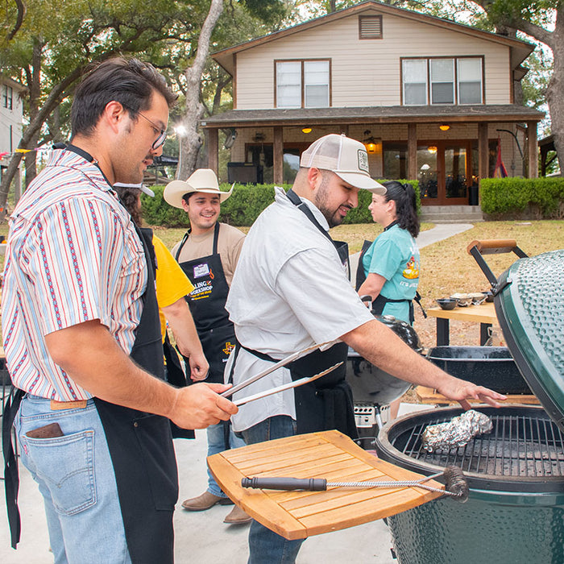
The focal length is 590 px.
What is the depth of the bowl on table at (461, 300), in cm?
551.6
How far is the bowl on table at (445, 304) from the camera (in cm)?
530.9
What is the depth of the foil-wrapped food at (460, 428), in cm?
254.5
